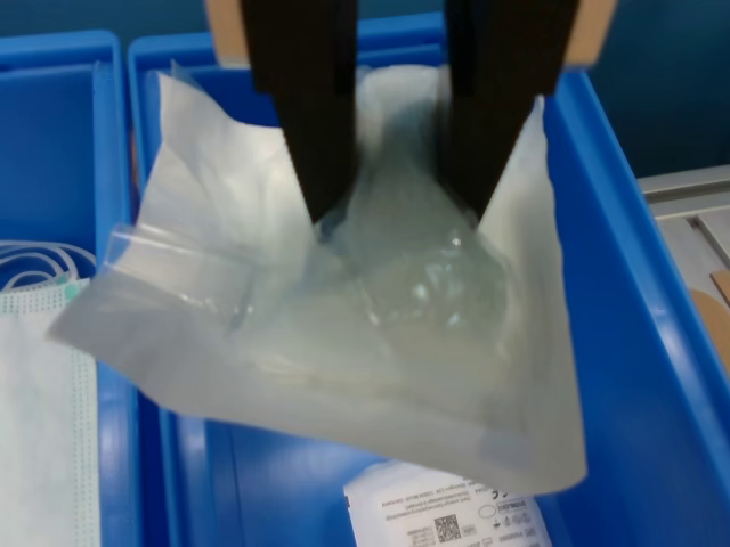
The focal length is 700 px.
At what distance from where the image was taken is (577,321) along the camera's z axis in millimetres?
253

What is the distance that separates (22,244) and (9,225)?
0.037 feet

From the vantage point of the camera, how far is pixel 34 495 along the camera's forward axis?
26.4 cm

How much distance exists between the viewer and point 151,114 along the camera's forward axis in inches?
8.87

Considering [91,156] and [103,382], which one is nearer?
[103,382]

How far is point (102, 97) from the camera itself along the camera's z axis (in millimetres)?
228

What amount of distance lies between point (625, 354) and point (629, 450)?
0.106 ft

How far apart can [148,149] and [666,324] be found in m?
0.163

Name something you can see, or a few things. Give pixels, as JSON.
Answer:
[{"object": "cotton packet", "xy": [343, 309]}]

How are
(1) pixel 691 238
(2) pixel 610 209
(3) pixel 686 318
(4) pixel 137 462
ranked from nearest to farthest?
(4) pixel 137 462
(3) pixel 686 318
(2) pixel 610 209
(1) pixel 691 238

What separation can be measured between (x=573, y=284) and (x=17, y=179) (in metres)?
0.219

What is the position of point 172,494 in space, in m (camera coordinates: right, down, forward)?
(-0.047, 0.053, 0.171)

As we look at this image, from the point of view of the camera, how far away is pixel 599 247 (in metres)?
0.230

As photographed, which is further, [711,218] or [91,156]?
[711,218]

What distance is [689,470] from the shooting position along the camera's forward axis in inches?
7.81

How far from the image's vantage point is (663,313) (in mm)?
207

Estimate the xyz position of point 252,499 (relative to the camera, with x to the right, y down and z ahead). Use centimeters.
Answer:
(-4.6, 9.1, 28.1)

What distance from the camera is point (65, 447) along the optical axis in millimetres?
276
